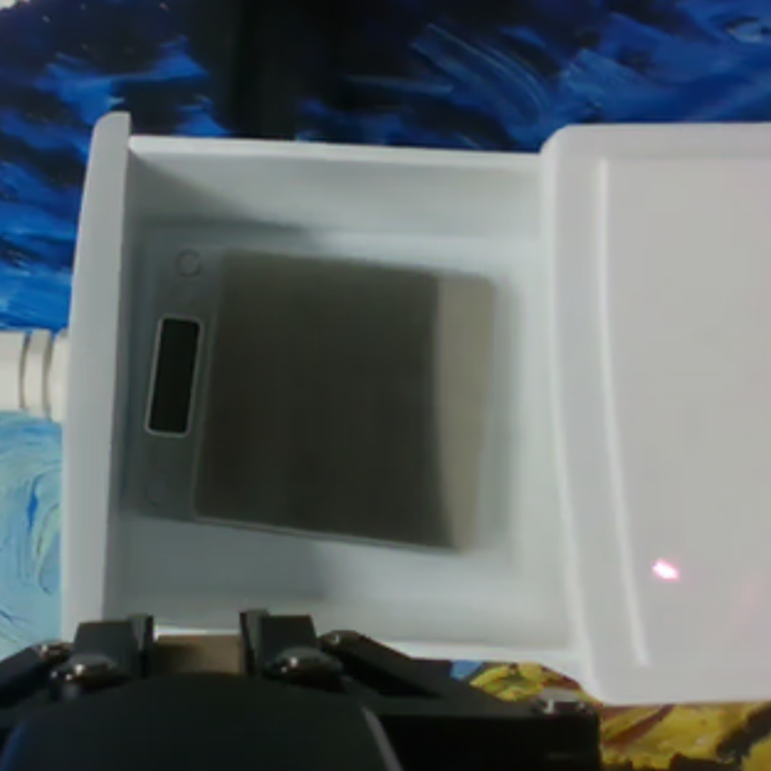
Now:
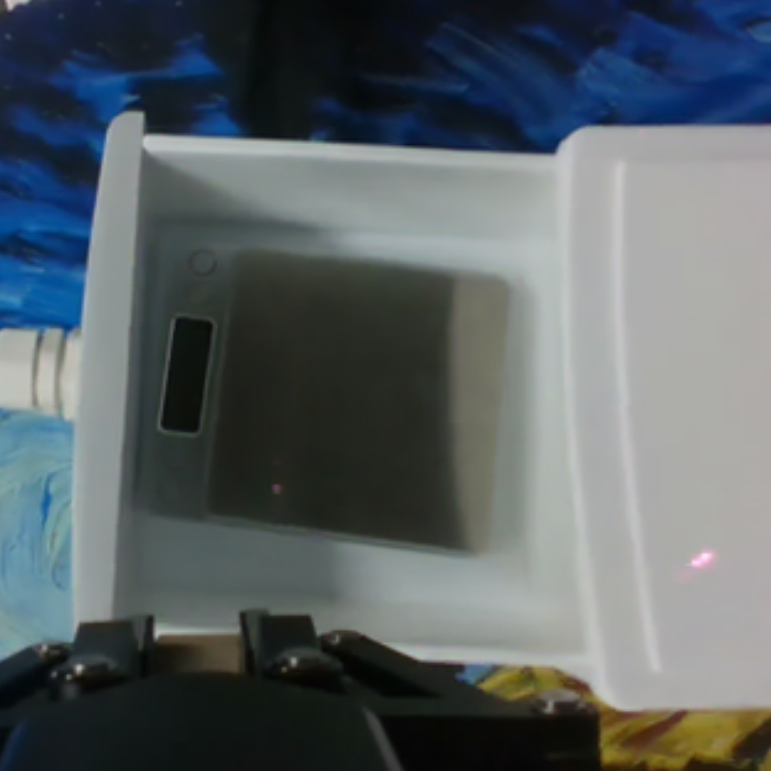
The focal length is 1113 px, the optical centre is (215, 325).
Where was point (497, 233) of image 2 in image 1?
[483, 232]
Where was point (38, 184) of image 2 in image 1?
[23, 186]
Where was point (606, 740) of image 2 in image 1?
[603, 740]
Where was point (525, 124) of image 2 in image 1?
[509, 125]
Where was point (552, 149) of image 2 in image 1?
[536, 148]
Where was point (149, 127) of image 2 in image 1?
[134, 128]
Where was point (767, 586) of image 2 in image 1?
[753, 582]
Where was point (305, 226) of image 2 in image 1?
[288, 226]
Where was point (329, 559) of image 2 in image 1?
[314, 559]
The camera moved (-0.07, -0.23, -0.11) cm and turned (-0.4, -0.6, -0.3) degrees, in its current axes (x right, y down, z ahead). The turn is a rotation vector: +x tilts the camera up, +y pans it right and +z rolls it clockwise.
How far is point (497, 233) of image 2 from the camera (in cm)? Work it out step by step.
In image 1: (483, 232)
Lens distortion: small
With the camera's turn undone = (483, 232) rotated by (0.4, 0.6, 0.3) degrees = (496, 225)
Parallax in y = 225 − 233 = -8 px, too small to triangulate
Depth ≈ 40.4 cm
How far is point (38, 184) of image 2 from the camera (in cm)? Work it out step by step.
In image 1: (23, 186)
Lens distortion: small
With the camera's turn undone = (23, 186) rotated by (0.4, 0.6, 0.3) degrees = (36, 177)
Parallax in y = 177 − 184 = -7 px, too small to triangulate
Depth ≈ 52.3 cm
